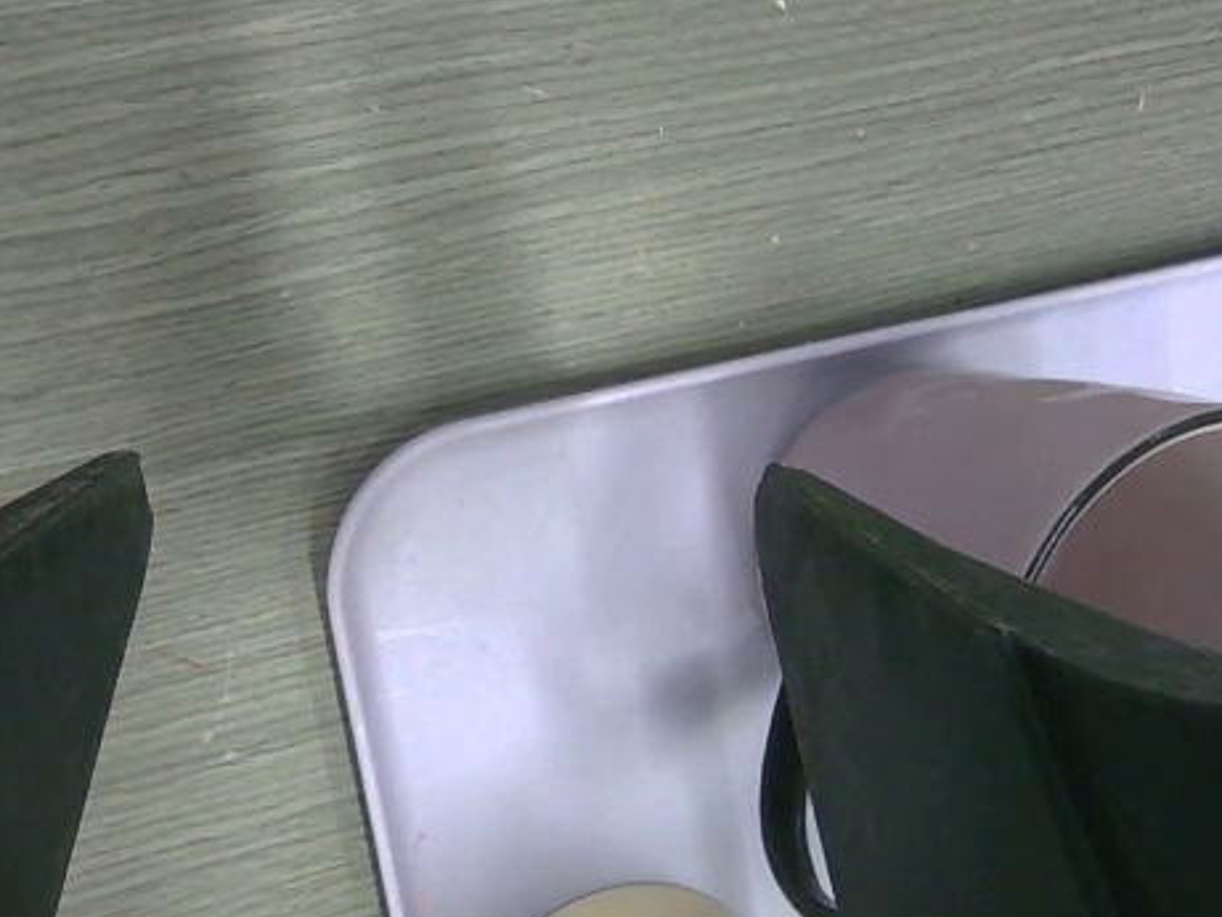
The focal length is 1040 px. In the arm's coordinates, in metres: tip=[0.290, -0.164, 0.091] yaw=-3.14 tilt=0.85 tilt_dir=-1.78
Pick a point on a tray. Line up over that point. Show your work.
Tray: at (555, 650)
Where the gripper would land: (369, 422)
Offset right in the picture ≈ 0.043 m
Offset up in the picture ≈ -0.052 m
Picture right, in the arm's axes = (cos(yaw), sin(yaw)) = (cos(-3.14), sin(-3.14)) = (-1.000, -0.002)
Picture up, in the arm's axes = (-sin(yaw), cos(yaw)) = (0.002, -1.000)
Move = offset right × picture right + offset up × picture up = 0.043 × (-1.000, -0.002) + (-0.052) × (0.002, -1.000) = (-0.043, 0.052) m
New position = tip + move = (0.290, -0.164) + (-0.043, 0.052) = (0.247, -0.112) m
Distance to move = √((-0.043)² + 0.052²) = 0.067 m
Lined up already (within 0.02 m)? 0.067 ≥ 0.02, so no
